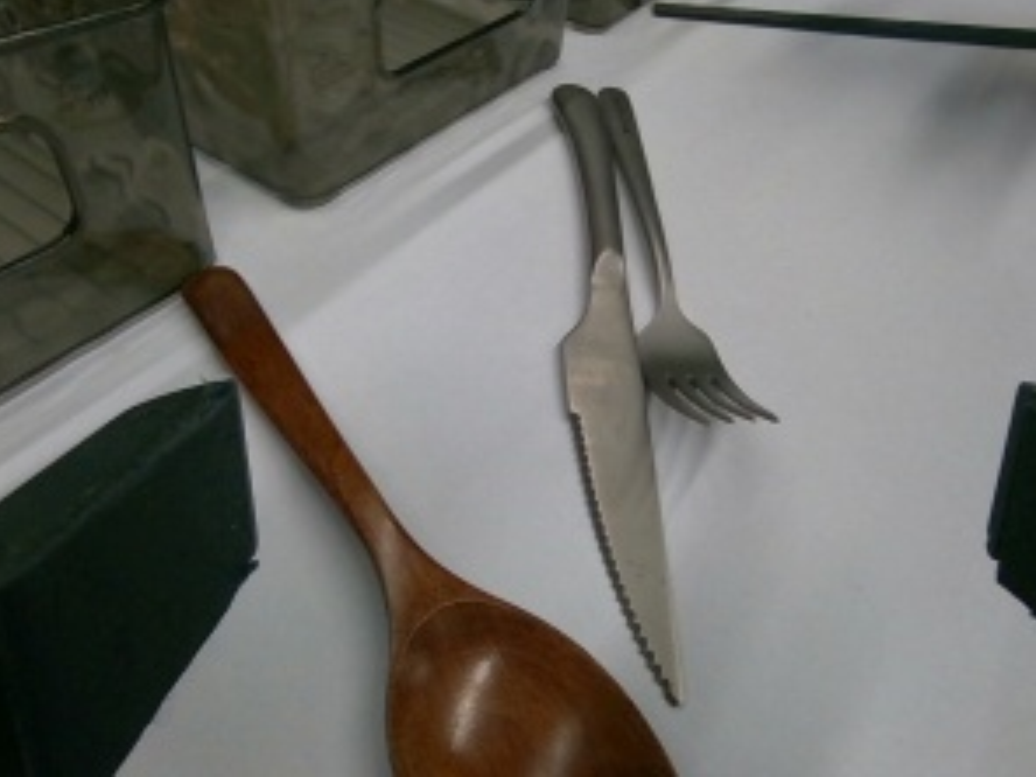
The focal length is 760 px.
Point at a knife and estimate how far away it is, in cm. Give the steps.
Location: (600, 383)
Endpoints: (570, 400), (646, 390)
Size in the image = √((646 - 570)² + (400 - 390)²) = 77 px
True size ≈ 2.0 cm
Distance = focal length × true size / size in the image = 760 × 2.0 / 77 = 19.7 cm
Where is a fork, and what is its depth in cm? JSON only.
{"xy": [691, 383], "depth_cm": 20.4}
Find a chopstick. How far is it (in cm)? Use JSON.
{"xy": [855, 26], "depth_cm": 39.1}
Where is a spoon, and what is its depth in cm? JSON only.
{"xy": [509, 708], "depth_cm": 13.0}
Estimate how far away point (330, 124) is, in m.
0.228
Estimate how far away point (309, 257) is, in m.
0.225
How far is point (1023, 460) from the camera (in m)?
0.078
